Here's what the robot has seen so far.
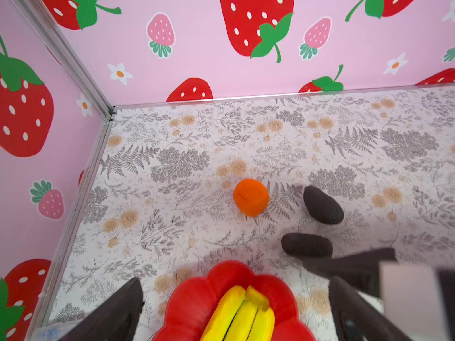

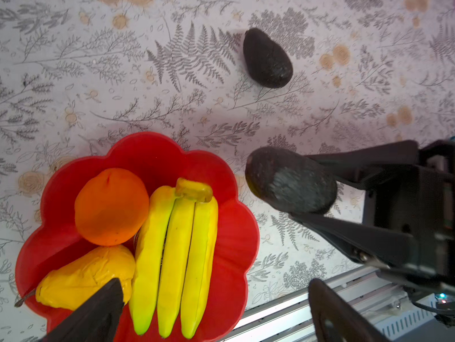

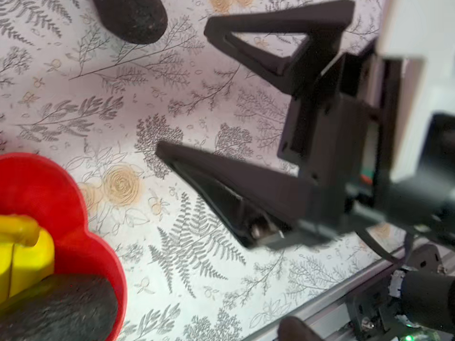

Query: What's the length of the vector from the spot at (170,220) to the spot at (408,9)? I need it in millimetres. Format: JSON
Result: {"estimate_mm": 259}
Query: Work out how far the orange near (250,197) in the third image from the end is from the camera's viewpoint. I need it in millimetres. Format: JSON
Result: {"estimate_mm": 377}
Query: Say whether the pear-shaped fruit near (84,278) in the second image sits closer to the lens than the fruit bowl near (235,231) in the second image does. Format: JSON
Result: {"estimate": true}
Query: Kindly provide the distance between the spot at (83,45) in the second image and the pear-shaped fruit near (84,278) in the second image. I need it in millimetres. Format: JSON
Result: {"estimate_mm": 276}
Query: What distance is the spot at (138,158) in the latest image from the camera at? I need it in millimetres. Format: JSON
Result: {"estimate_mm": 312}
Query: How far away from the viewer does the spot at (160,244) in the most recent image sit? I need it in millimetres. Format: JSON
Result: {"estimate_mm": 319}
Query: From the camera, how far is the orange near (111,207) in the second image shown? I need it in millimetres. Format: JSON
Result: {"estimate_mm": 188}
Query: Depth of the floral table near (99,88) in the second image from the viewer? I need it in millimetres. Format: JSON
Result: {"estimate_mm": 257}
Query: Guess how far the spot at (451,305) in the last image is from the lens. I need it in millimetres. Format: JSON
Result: {"estimate_mm": 446}
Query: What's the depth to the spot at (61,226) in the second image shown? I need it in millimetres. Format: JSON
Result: {"estimate_mm": 196}
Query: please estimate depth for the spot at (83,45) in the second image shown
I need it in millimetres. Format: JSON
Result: {"estimate_mm": 257}
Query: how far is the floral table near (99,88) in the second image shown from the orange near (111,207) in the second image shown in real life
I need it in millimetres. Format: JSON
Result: {"estimate_mm": 166}
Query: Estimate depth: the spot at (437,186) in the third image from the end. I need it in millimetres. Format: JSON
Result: {"estimate_mm": 413}
